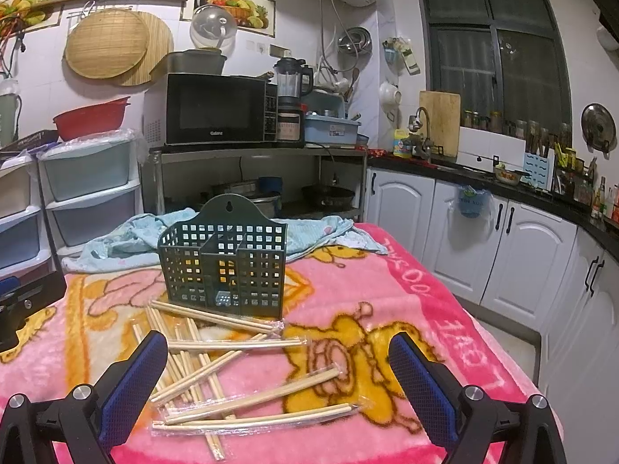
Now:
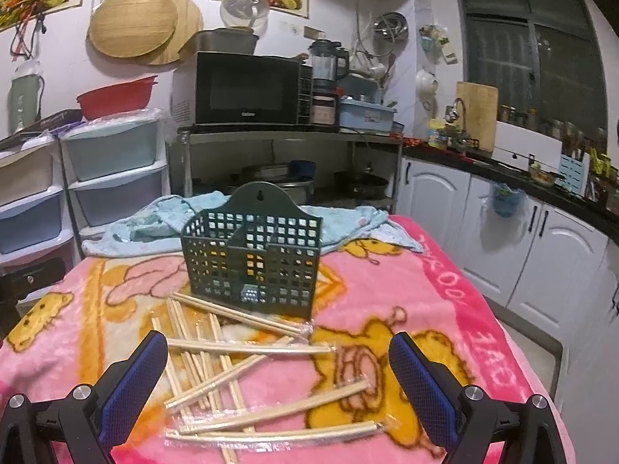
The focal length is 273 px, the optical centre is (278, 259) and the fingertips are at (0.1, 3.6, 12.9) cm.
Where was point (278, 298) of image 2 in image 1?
[250, 300]
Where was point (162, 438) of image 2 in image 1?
[149, 430]
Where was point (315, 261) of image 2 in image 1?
[281, 263]
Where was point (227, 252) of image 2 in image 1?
[200, 259]
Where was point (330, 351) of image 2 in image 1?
[301, 344]
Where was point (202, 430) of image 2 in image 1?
[186, 420]
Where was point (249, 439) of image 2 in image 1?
[231, 426]
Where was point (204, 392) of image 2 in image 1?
[186, 386]
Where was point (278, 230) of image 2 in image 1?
[247, 237]
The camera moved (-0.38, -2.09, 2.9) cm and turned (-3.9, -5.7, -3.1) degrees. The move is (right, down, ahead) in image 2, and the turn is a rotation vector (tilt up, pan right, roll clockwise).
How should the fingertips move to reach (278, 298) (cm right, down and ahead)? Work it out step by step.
Same point in image 1: (250, 300)
Lens distortion: small
Corrected for the turn = (250, 300) rotated by (3.9, 5.7, 3.1) degrees = (276, 280)
Parallax in y = 280 − 298 = -18 px
Pixels from centre = 280 − 259 = 21 px
Depth = (focal length × move down − pixels from centre × move ahead) / parallax = (273 × (-2.09) − 21 × 2.9) / (-18) = (-570.57 − 60.9) / (-18) = -631.47 / (-18) = 35.1 cm
Right of the camera = (x − centre x) × depth / focal length = (278 − 278) × 35.1 / 273 = 0.0 cm
Down from the camera = (y − centre y) × depth / focal length = (298 − 259) × 35.1 / 273 = 5.0 cm
From the fingertips = (right, down, depth) − fingertips = (0.0, 5.0, 35.1) − (0.1, 3.6, 12.9) = (-0.1, 1.4, 22.2) cm
Between the fingers? no
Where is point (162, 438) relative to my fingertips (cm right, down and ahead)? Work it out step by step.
Same point in image 1: (149, 430)
Lens distortion: too large to triangulate
Depth ≈ 19.5 cm
Right of the camera ≈ -10.7 cm
Down from the camera ≈ 16.6 cm
From the fingertips = (right, down, depth) − fingertips = (-10.7, 16.6, 19.5) − (0.1, 3.6, 12.9) = (-10.8, 13.0, 6.6) cm
Between the fingers? no
